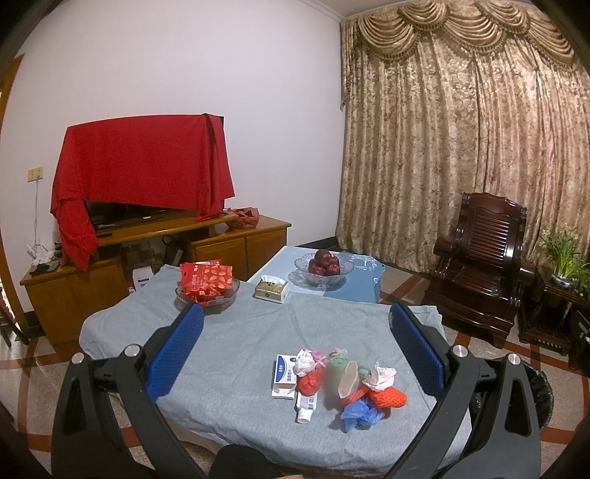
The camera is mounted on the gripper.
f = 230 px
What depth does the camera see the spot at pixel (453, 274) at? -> 1.41 m.
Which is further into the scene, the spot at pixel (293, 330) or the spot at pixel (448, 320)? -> The spot at pixel (448, 320).
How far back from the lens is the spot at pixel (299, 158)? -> 2.32 m.
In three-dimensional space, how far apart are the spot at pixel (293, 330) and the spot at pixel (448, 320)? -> 1.43 m.
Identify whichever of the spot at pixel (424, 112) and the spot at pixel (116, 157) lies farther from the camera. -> The spot at pixel (424, 112).
